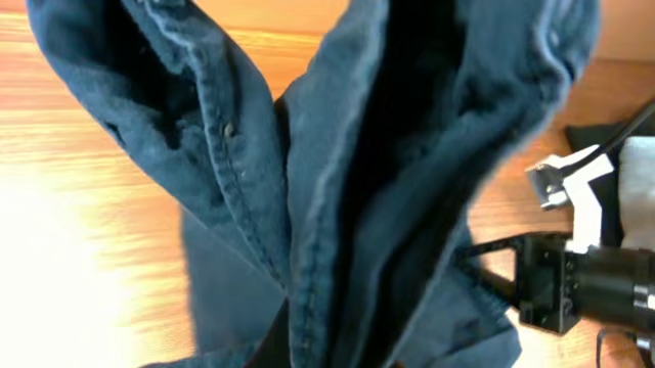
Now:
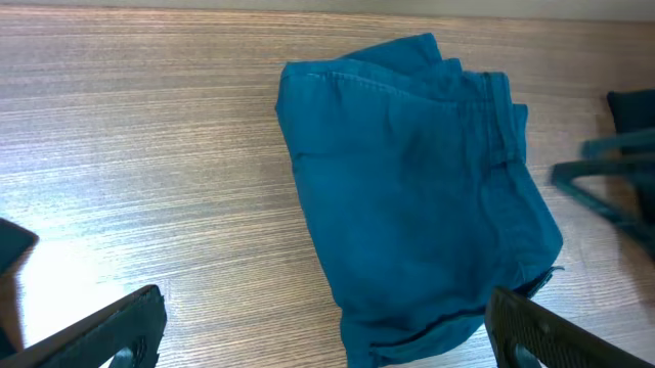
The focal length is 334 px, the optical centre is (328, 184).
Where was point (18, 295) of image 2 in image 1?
out of view
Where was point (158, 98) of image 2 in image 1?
[48, 121]
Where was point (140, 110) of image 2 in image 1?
[22, 135]
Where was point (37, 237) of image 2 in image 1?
out of view
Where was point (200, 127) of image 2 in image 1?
[101, 157]
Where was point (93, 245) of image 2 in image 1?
out of view
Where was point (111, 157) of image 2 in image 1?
out of view
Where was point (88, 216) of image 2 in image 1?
out of view
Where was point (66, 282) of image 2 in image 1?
out of view
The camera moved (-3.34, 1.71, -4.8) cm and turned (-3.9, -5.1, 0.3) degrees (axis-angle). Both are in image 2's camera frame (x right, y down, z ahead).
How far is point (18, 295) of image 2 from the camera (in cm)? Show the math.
Match in image 1: out of view, so can't triangulate
Estimated depth: about 26.6 cm
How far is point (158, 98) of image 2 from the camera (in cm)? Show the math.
Match in image 1: (48, 121)
Lens distortion: small
Corrected for the turn = (48, 121) rotated by (3.9, 5.1, -0.3) degrees = (91, 103)
Shift in x = 91 - 158 = -67 px
Pixels from centre = 91 - 328 = -237 px
Depth = (focal length * move right - pixels from centre * move ahead) / shift = (334 * (-3.34) - (-237) * (-4.8)) / (-67) = (-1115.56 - 1137.6) / (-67) = -2253.16 / (-67) = 33.6 cm
